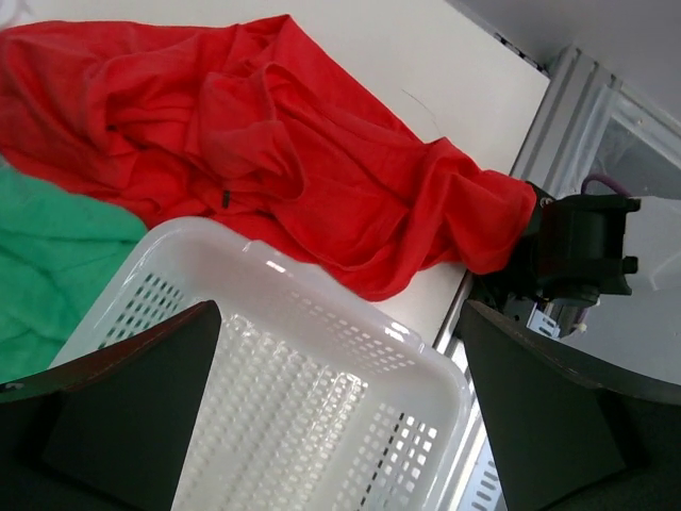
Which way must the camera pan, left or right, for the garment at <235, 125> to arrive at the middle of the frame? Left.
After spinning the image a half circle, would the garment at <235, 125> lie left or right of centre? Right.
